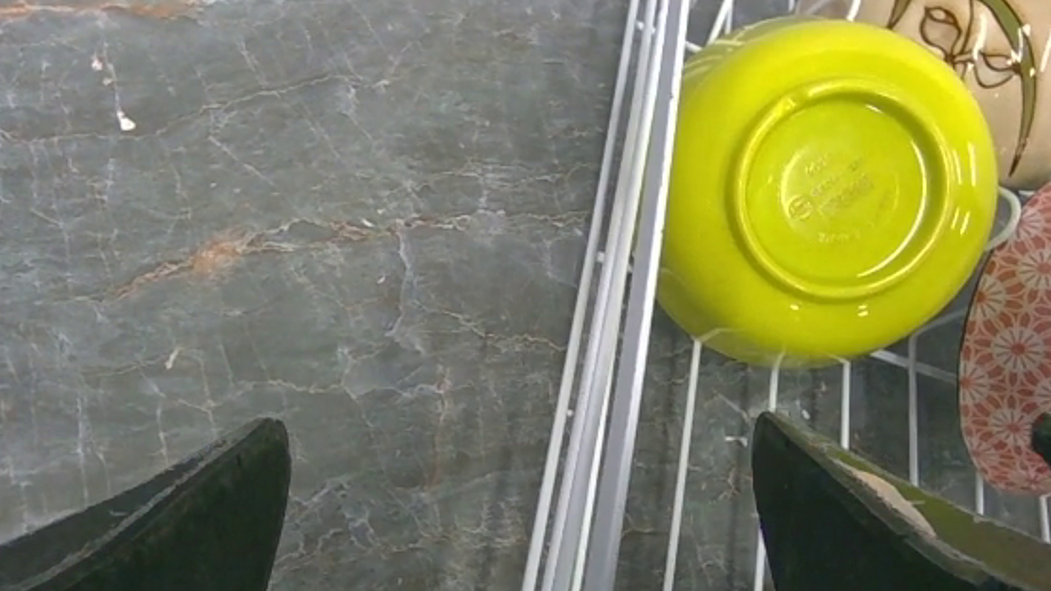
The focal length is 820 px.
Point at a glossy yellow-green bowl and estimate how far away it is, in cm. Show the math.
Pixel: (834, 163)
Opposite edges: (814, 363), (851, 24)
Size in the image = sqrt((851 - 814)^2 + (363 - 24)^2) = 341 px
Real size: about 9.4 cm
Distance from the camera = focal length * real size / size in the image = 820 * 9.4 / 341 = 22.6 cm
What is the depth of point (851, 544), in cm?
10.4
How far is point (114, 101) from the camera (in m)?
0.271
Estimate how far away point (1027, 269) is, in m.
0.248
